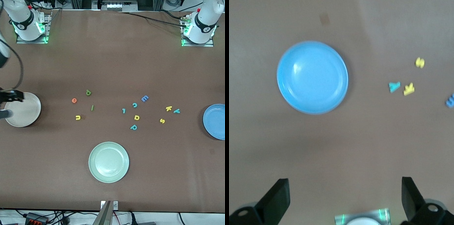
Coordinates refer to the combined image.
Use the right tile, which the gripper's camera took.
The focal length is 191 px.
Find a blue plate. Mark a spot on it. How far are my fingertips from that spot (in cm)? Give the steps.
Where the fingertips would meet: pixel (346, 181), depth: about 16.4 cm
Blue plate: pixel (311, 77), depth: about 54.5 cm
Forward = object depth - fingertip depth = 54.5 - 16.4 = 38.1 cm
Right of the fingertips: about -12.3 cm
Down from the fingertips: about -15.4 cm
Total distance = sqrt(forward^2 + right^2 + down^2) = sqrt(38.1^2 + (-12.3)^2 + (-15.4)^2) = 42.9 cm
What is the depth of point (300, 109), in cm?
55.1
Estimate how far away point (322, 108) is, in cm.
56.0
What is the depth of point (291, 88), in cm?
54.7
